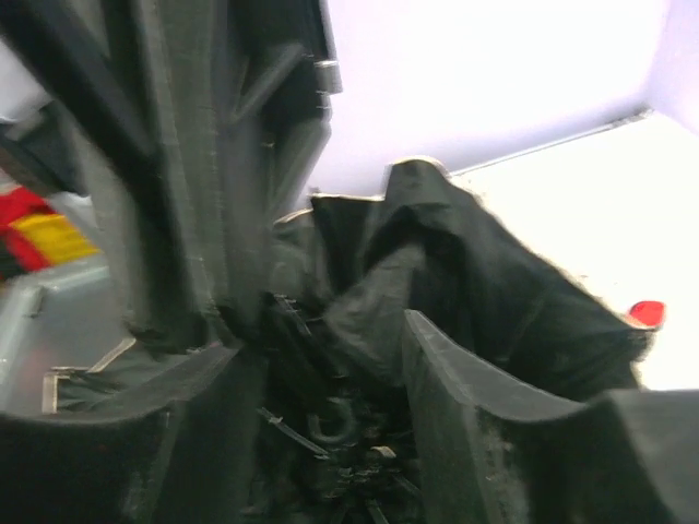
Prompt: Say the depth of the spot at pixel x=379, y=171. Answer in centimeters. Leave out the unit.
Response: 81.5

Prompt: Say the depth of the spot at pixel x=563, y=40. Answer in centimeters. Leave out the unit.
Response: 69.0

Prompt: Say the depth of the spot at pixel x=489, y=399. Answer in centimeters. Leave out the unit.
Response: 7.4

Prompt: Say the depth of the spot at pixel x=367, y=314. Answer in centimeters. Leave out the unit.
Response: 27.3

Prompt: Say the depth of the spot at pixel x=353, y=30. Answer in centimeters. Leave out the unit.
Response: 62.3

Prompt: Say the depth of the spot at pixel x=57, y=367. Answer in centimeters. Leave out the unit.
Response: 73.1

